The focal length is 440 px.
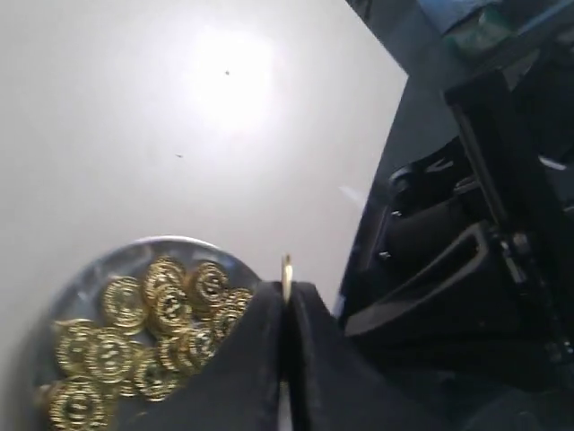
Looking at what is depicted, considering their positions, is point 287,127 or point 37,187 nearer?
point 37,187

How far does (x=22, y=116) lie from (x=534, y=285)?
1.099 feet

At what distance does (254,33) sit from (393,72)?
322mm

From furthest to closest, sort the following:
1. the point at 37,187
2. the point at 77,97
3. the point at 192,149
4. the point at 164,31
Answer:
the point at 164,31
the point at 192,149
the point at 77,97
the point at 37,187

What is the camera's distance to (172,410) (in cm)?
6.2

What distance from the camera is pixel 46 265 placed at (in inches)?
11.35

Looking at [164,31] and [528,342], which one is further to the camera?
[164,31]

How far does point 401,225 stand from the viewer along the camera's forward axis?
1.619ft

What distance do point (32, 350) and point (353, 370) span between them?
0.256 m

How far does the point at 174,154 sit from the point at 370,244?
0.775 ft

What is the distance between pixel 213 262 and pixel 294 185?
0.155m

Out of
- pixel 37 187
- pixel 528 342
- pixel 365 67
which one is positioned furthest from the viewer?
pixel 365 67

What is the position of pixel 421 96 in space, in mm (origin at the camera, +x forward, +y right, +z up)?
(2771, 854, 618)

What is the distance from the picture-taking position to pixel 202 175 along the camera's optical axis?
40.3 centimetres

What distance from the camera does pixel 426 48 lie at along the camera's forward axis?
317.4 cm

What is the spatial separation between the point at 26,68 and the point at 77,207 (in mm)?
114

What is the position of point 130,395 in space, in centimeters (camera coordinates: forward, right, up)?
(29.0, -10.1, -13.0)

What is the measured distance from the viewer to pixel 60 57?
35.7 cm

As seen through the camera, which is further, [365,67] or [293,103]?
[365,67]

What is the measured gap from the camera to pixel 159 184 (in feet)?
1.209

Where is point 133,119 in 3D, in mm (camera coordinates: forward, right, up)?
(378, -130, 64)

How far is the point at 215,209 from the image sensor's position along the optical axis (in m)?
0.397

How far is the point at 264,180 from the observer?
1.488 ft
